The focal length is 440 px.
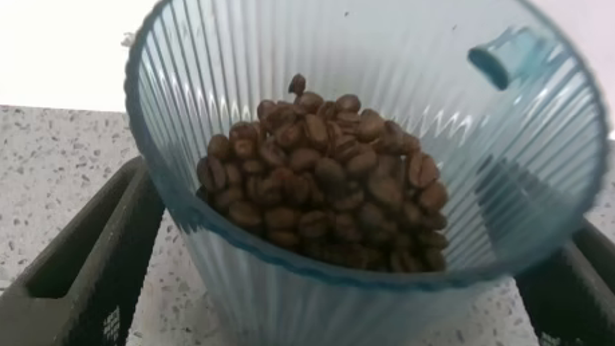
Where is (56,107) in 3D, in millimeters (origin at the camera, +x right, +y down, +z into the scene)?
(-120, -31, 203)

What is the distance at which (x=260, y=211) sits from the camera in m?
0.110

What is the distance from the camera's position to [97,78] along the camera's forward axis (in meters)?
0.197

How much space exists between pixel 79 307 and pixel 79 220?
23 millimetres

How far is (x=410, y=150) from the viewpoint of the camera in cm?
12.6

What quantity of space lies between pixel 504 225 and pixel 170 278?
11.7cm

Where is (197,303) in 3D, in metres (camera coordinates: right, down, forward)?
(-0.041, 0.048, 0.157)

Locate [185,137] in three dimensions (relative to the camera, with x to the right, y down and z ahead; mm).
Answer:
(-32, -9, 112)

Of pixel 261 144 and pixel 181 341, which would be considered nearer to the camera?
pixel 261 144

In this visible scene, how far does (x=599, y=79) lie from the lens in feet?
0.668

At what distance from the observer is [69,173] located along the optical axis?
0.184 metres

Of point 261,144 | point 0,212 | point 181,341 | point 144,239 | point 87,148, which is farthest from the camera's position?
point 87,148

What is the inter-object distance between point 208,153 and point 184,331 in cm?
7.1

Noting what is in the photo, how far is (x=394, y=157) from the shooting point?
12.4 cm

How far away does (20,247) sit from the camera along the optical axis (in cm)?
16.2

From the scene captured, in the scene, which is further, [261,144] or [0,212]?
[0,212]

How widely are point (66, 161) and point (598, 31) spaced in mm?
232

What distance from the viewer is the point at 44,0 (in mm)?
167

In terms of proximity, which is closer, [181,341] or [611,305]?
[611,305]

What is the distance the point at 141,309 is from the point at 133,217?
76 millimetres

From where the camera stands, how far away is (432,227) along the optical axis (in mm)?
121

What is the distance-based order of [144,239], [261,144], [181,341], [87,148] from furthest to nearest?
1. [87,148]
2. [181,341]
3. [261,144]
4. [144,239]

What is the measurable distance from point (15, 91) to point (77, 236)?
157mm
